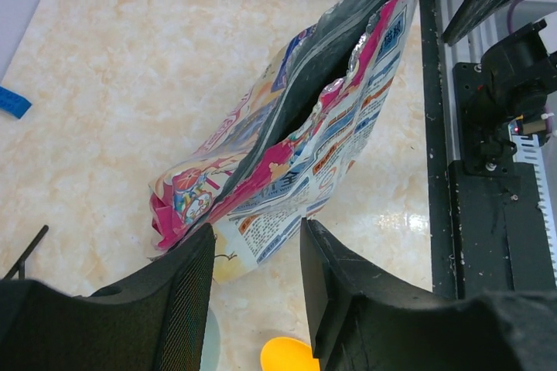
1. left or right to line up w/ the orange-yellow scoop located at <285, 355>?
right
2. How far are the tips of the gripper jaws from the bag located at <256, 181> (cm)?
4.7
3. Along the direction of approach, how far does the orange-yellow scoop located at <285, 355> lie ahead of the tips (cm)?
1.4
